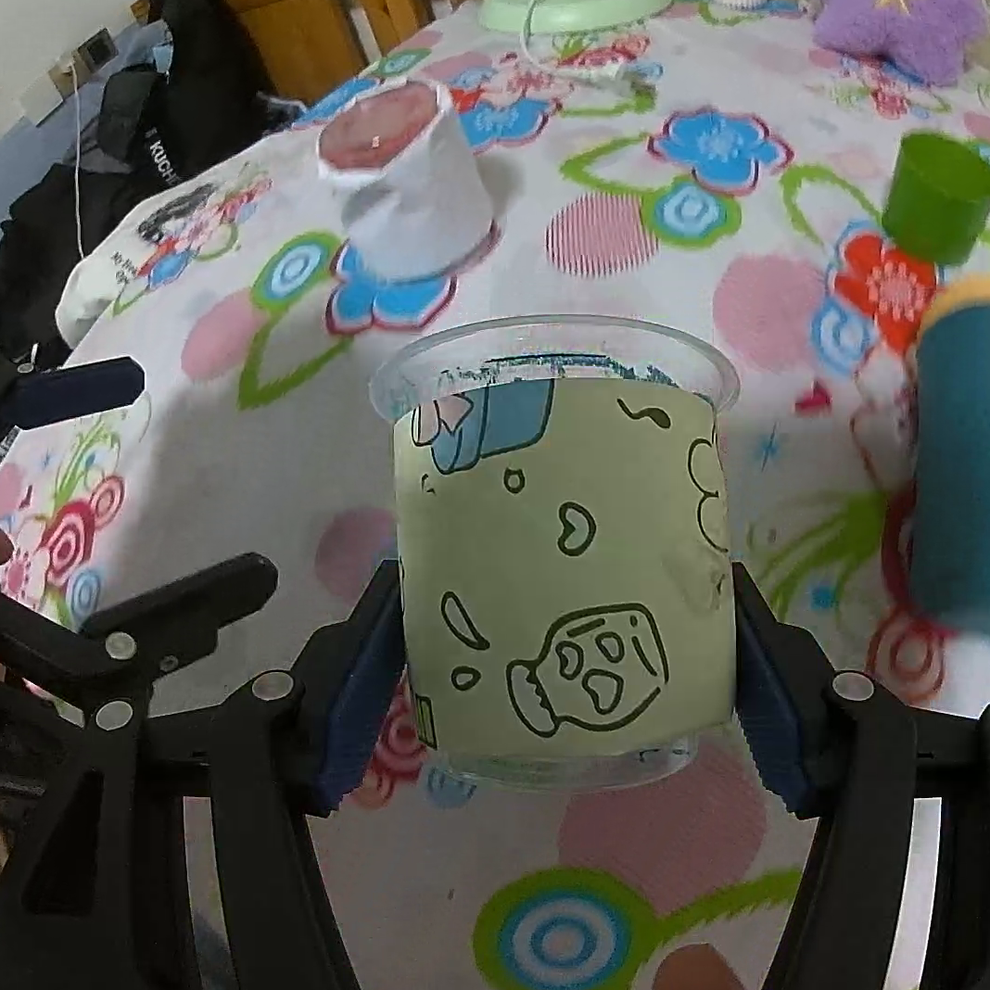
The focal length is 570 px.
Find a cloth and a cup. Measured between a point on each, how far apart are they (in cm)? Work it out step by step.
Cloth: at (717, 203), depth ≈ 24.6 cm
Cup: at (567, 604), depth ≈ 7.7 cm
Offset across the image ≈ 14.8 cm
Depth offset = 24.6 − 7.7 = 16.9 cm
Straight-line distance = √(offset across the image² + depth offset²) = √(14.8² + 16.9²) = 22.5 cm
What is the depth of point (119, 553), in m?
0.200
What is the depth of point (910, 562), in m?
0.157
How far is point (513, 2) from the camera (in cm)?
38.1
